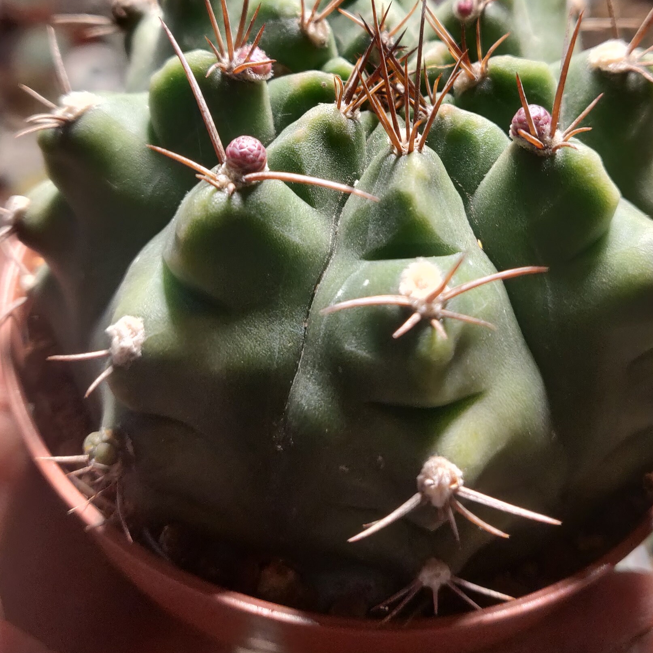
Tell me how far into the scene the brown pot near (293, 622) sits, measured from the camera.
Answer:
~19.8 centimeters.
